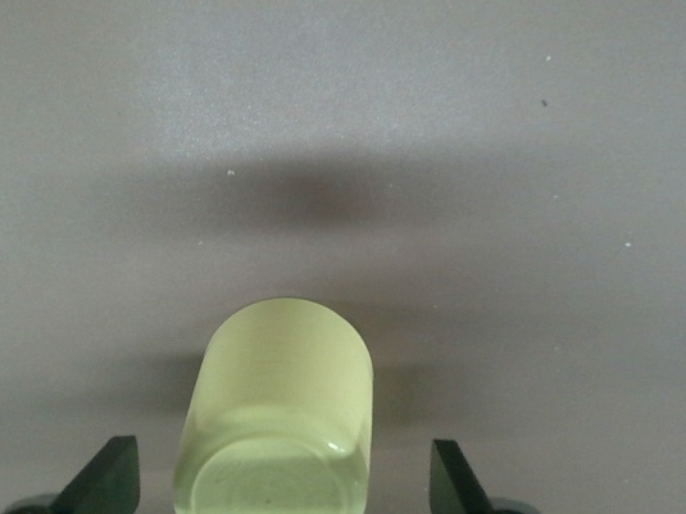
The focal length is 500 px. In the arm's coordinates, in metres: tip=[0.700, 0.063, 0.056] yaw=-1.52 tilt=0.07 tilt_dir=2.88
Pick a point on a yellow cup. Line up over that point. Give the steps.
Yellow cup: at (280, 456)
Where the gripper would land: (289, 451)
Gap right in the picture ≈ 0.000 m
Gap up in the picture ≈ 0.014 m
Picture right, in the arm's axes = (cos(yaw), sin(yaw)) = (cos(-1.52), sin(-1.52)) = (0.051, -0.999)
Picture up, in the arm's axes = (-sin(yaw), cos(yaw)) = (0.999, 0.051)
Move = gap right × picture right + gap up × picture up = 0.000 × (0.051, -0.999) + 0.014 × (0.999, 0.051) = (0.014, 0.001) m
New position = tip + move = (0.700, 0.063) + (0.014, 0.001) = (0.714, 0.064) m
Length of the move = √(0.014² + 0.001²) = 0.014 m
Lined up before moving (within 0.02 m)? 0.014 < 0.02, so yes
